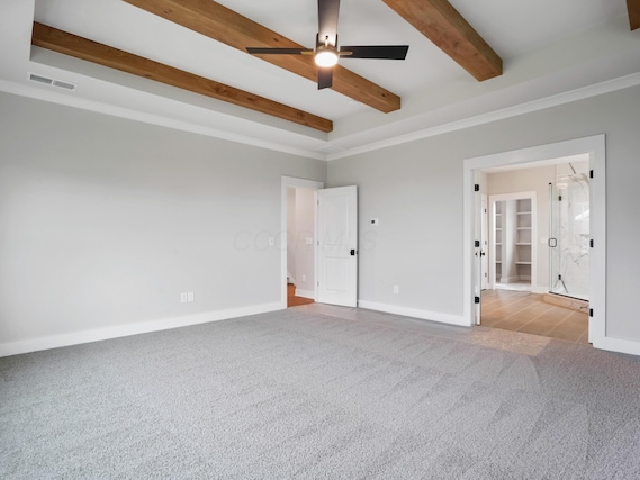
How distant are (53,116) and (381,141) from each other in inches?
172

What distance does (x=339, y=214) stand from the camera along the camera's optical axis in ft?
20.2

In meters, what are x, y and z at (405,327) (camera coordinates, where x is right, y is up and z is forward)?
(1.12, -1.16, 4.59)

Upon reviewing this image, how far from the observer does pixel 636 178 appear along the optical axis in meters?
3.57

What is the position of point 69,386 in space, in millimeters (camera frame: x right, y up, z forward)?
(-2006, -1166, 2648)

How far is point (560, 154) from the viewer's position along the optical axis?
398 centimetres

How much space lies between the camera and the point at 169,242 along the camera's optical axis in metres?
4.46

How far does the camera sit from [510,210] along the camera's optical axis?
9818 mm

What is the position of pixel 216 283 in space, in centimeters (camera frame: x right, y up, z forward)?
(-152, -64, 495)

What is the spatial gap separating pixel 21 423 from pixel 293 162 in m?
4.84

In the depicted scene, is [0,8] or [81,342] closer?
[0,8]

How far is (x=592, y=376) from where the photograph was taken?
3.03 meters

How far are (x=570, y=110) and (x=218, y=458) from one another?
468 cm

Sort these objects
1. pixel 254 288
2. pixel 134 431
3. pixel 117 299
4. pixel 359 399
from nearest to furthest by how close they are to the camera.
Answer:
pixel 134 431 < pixel 359 399 < pixel 117 299 < pixel 254 288

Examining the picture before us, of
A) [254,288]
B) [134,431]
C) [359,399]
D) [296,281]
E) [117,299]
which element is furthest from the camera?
[296,281]

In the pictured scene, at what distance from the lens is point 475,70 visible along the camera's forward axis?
353 centimetres

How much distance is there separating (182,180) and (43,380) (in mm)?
2738

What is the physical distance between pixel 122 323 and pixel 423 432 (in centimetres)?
358

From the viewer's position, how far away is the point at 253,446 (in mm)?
1925

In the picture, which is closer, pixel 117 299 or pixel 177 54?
pixel 177 54

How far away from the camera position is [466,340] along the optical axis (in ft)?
13.3

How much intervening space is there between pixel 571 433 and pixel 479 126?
3.67 metres

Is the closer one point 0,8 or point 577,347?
point 0,8
